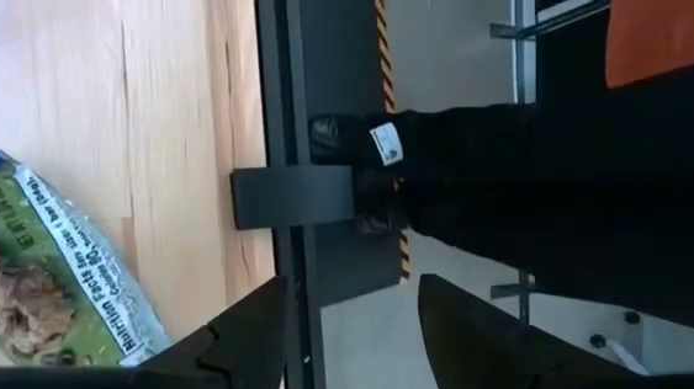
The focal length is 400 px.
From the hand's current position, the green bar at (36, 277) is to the left.
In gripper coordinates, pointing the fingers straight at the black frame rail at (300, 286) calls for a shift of 0.02 m to the left and 0.03 m down.
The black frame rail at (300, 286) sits 0.18 m from the camera.
